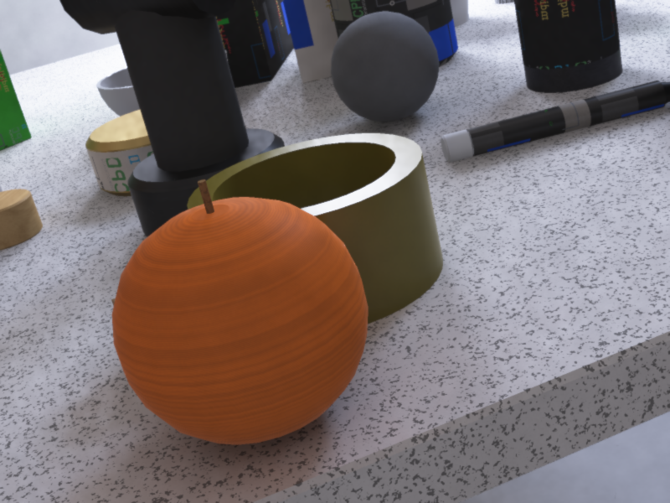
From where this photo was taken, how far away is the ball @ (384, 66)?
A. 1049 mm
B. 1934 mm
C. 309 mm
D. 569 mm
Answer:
D.
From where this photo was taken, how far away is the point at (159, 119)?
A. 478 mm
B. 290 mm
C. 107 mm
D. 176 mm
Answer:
A.
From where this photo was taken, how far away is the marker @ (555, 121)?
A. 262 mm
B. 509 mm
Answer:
B.
